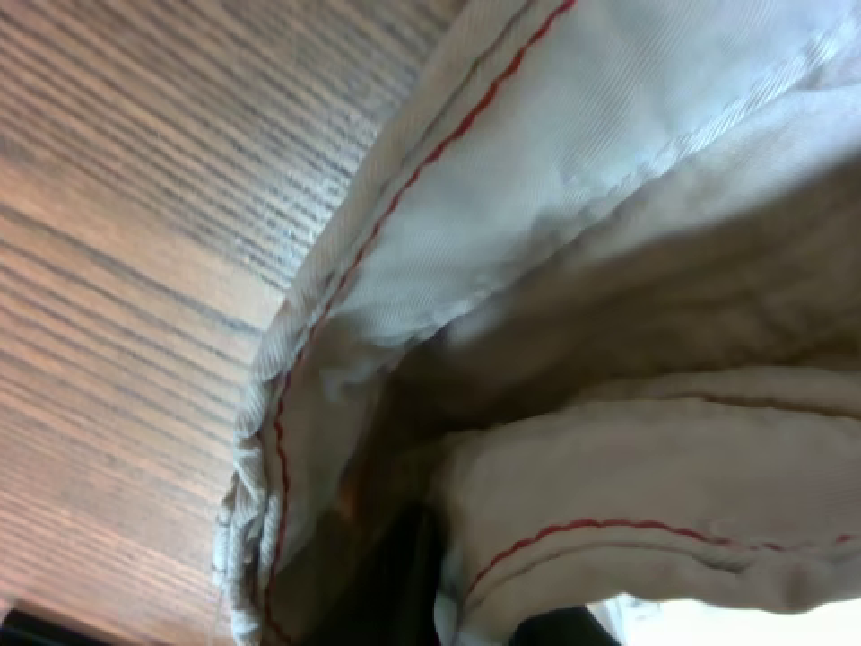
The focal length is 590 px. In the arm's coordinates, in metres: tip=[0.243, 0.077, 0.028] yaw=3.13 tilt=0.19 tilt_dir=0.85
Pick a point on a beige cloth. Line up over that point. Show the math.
Beige cloth: pixel (691, 194)
Where the gripper would land: (477, 415)
Gap right in the image ≈ 0.033 m
Gap up in the image ≈ 0.044 m
Image right, in the arm's axes = (cos(yaw), sin(yaw)) = (cos(3.13), sin(3.13)) = (-1.000, 0.012)
Image up, in the arm's axes = (-sin(yaw), cos(yaw)) = (-0.012, -1.000)
Move = gap right · image right + gap up · image up = 0.033 · (-1.000, 0.012) + 0.044 · (-0.012, -1.000) = (-0.034, -0.044) m
New position = tip + move = (0.243, 0.077) + (-0.034, -0.044) = (0.209, 0.033) m
Length of the move = √((-0.034)² + (-0.044)²) = 0.056 m
Lined up to begin with (within 0.02 m)? 0.056 ≥ 0.02, so no
